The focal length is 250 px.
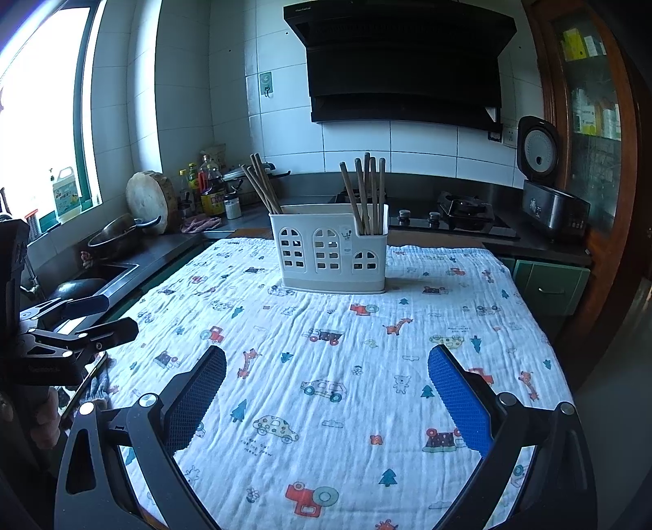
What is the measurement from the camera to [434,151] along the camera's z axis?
1002mm

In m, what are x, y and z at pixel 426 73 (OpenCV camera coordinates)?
(0.438, -0.879, 0.743)

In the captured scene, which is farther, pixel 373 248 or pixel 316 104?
pixel 316 104

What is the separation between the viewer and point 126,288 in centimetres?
57.7

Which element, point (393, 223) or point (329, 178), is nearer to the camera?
point (393, 223)

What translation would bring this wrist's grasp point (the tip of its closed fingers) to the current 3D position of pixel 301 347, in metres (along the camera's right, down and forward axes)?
(-0.033, 0.058, 0.199)

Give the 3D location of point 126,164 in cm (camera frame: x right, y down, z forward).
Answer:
(-102.2, -58.3, 89.0)

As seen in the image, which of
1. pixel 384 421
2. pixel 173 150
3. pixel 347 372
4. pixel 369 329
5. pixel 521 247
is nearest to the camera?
pixel 384 421

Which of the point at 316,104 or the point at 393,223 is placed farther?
the point at 316,104

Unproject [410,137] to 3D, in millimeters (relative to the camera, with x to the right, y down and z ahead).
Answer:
(404, -659, 1000)

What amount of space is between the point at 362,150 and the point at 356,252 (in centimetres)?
90.8

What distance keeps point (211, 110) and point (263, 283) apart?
50.67 inches

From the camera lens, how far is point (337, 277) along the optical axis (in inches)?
16.86

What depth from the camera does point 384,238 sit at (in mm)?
387

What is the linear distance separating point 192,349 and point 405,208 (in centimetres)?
90.3

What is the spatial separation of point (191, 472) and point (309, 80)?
1.30 meters

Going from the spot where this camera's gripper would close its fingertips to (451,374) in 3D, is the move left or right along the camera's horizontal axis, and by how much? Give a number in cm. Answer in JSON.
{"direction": "right", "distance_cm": 4.8}

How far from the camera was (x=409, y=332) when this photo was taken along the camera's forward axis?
33.4 centimetres

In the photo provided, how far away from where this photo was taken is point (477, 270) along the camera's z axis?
480 millimetres

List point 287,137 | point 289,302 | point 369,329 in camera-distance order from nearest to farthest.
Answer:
point 369,329 → point 289,302 → point 287,137

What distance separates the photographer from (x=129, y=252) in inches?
31.03

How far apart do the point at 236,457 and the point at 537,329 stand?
1.501 feet

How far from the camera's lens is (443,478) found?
0.509 feet

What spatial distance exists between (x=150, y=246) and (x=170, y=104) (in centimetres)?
71.4

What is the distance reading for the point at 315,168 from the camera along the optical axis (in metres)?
1.20

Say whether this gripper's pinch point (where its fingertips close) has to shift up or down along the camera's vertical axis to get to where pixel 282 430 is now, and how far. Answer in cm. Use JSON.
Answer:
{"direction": "down", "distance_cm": 12.1}

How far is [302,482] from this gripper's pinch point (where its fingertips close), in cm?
15.6
